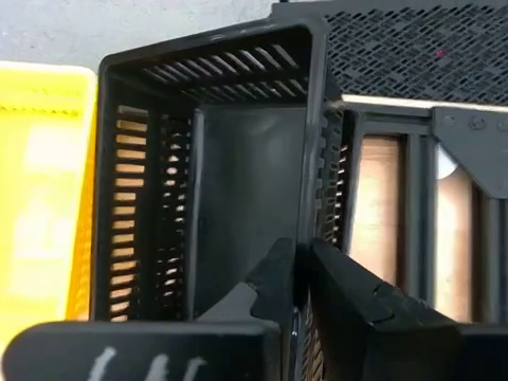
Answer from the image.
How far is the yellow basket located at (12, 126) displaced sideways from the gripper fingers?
left: 184 mm
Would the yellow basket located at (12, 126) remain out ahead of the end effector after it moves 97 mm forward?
yes
